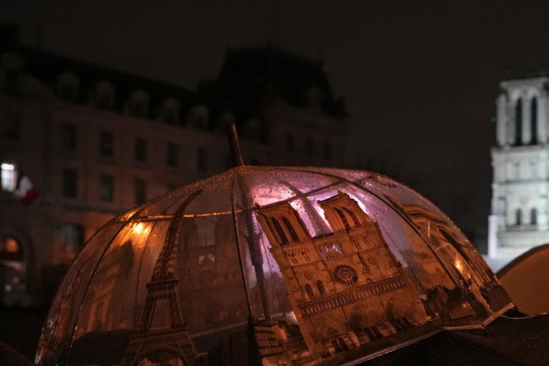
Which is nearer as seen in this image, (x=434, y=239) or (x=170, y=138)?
(x=434, y=239)

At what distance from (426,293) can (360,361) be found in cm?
50

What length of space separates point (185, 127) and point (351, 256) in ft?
156

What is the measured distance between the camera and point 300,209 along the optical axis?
171 inches

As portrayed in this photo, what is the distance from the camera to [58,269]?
41656 millimetres

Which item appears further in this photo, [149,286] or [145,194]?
[145,194]

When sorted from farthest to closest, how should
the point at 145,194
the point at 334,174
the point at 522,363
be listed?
the point at 145,194 → the point at 334,174 → the point at 522,363

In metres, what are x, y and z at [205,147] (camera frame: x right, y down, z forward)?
(-3.66, -1.91, 52.62)

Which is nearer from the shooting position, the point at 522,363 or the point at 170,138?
the point at 522,363

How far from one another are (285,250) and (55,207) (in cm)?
4003

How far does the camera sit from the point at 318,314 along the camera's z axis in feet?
13.1

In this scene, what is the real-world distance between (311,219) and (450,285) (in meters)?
0.70

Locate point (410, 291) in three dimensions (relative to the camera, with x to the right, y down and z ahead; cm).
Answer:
(58, 46, 422)

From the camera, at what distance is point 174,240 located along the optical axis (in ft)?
14.5

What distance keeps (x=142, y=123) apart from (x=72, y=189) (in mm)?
5857

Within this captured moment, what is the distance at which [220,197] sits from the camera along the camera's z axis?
448 cm

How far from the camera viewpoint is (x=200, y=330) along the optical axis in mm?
4031

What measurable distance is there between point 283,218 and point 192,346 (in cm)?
69

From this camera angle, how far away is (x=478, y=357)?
158 inches

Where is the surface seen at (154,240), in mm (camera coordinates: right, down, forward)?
(-547, 263, 4520)

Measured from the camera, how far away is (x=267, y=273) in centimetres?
409

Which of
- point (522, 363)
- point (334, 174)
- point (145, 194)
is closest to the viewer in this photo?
point (522, 363)

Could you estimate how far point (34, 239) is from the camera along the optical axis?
137 ft
